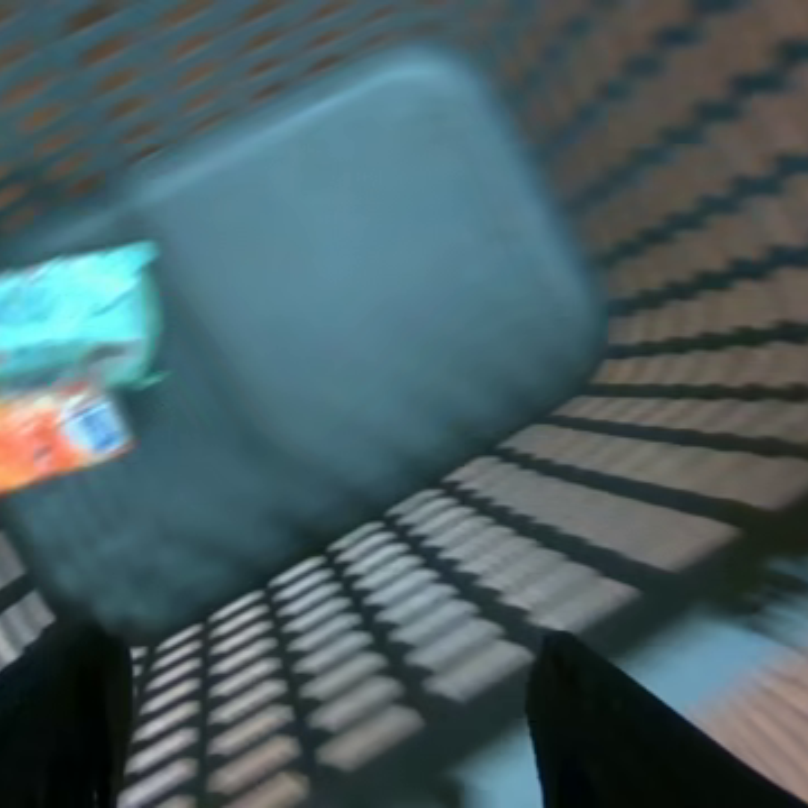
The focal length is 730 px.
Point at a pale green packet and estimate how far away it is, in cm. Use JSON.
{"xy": [48, 324], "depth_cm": 37.2}
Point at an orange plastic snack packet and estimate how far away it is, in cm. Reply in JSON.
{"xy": [30, 436], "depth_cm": 35.2}
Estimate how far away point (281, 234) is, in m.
0.411
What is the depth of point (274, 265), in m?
0.410
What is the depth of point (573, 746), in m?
0.081
